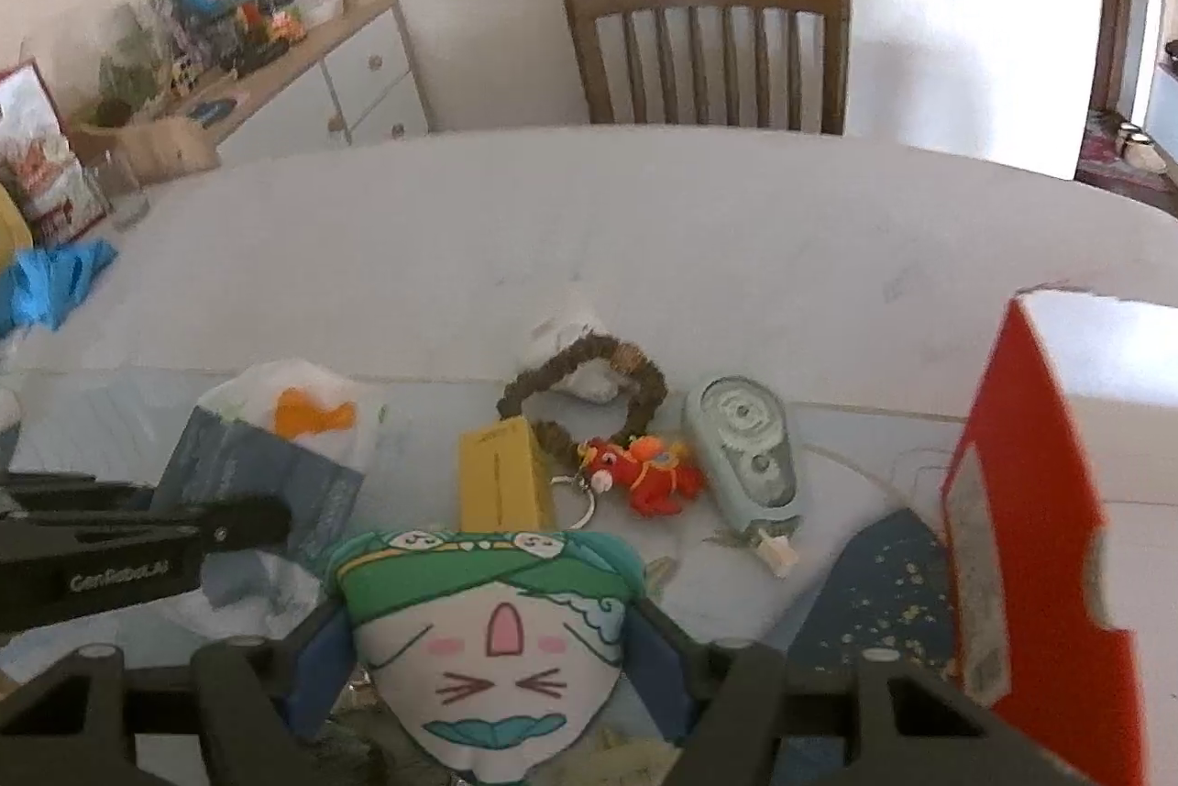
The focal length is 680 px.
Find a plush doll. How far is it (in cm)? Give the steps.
Position in the image: (490, 639)
Opposite edges: (362, 663), (621, 665)
Apparent size = sqrt((621 - 362)**2 + (665 - 663)**2) = 259 px
Real size ~ 4.9 cm
Distance = focal length * real size / apparent size = 680 * 4.9 / 259 = 12.9 cm
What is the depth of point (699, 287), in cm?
36.7
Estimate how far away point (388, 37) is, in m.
1.030
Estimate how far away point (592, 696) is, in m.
0.121
